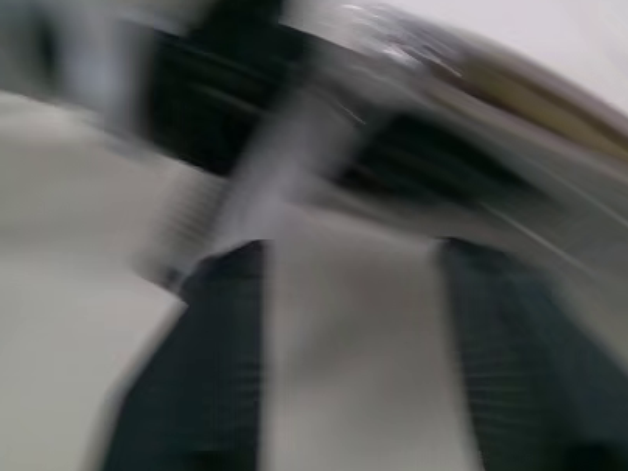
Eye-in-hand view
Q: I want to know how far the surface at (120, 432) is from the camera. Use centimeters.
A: about 6.4 cm
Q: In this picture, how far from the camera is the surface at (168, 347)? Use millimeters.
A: about 72 mm
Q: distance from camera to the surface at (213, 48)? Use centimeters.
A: about 10.8 cm
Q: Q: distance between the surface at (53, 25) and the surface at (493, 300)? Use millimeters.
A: about 107 mm
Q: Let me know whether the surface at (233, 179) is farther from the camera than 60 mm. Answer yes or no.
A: yes
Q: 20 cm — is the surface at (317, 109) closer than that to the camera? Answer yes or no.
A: yes
